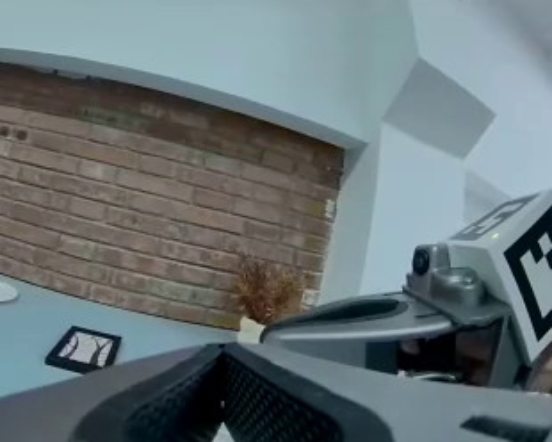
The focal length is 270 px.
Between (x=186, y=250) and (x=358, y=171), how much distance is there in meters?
0.60

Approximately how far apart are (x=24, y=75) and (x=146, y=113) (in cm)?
46.5

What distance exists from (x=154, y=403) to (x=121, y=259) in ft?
2.47

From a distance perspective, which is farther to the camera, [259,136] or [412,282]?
[259,136]

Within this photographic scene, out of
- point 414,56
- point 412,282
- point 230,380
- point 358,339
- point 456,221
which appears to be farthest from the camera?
point 456,221

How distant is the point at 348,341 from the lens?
139mm

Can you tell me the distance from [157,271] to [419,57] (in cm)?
96.6

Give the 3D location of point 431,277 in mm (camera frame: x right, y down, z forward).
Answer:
(105, 37, 174)

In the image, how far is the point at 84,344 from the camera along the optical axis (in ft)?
1.33

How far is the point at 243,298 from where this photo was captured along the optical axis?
0.68 meters

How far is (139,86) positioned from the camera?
717 mm

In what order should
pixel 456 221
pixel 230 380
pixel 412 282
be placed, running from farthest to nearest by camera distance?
pixel 456 221
pixel 412 282
pixel 230 380

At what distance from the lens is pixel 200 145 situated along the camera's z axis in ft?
2.58

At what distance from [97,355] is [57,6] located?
97.0cm

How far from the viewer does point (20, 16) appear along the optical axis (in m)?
0.46

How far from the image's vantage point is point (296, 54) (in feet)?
2.52

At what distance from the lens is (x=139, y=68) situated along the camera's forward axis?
59.6cm

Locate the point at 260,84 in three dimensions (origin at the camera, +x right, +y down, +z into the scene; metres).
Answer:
(-0.032, -0.388, 0.719)

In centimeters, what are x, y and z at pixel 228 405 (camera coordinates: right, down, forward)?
(-1.6, 7.5, 9.7)

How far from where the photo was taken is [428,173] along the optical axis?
2.793 feet

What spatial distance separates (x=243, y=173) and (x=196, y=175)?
14.6cm

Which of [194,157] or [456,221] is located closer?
[194,157]

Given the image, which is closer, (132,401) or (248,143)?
(132,401)
